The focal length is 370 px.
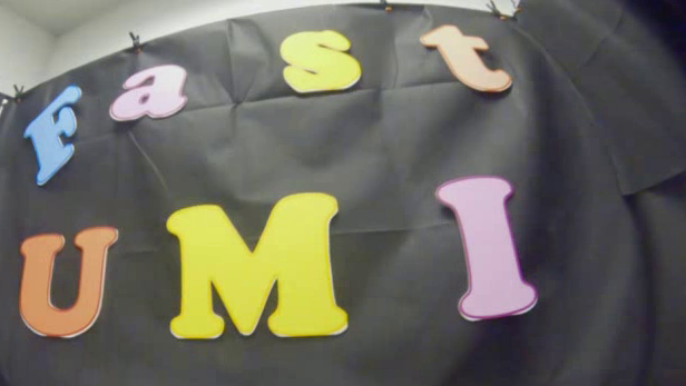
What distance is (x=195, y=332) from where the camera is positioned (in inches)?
23.41

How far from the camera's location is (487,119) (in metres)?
0.762

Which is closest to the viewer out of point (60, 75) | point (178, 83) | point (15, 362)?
point (15, 362)

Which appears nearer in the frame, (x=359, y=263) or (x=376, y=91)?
(x=359, y=263)

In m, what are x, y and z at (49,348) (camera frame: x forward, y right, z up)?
(0.532, -0.667, -0.387)

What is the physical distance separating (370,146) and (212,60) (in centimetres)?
53.8

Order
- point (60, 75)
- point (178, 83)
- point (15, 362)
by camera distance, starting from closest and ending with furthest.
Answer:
point (15, 362)
point (178, 83)
point (60, 75)

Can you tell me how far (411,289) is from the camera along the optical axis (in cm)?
63.2

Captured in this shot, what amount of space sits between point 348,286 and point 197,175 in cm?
42.5

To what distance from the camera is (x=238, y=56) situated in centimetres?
91.2

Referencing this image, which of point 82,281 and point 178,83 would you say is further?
point 178,83

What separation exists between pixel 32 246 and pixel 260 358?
0.689m

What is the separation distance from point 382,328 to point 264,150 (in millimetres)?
483

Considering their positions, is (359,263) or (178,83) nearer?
(359,263)

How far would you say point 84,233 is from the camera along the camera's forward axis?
67.5 centimetres

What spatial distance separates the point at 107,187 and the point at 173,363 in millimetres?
522

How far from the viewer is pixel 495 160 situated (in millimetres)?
721

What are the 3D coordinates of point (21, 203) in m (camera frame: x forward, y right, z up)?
(0.723, -0.903, 0.035)

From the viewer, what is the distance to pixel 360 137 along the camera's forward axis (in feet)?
2.573

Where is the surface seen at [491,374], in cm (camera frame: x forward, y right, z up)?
(56.5, 32.1, -34.7)

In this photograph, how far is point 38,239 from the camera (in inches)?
25.96

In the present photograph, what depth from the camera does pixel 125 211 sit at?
71.2 cm

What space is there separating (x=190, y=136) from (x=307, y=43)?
44.2 centimetres
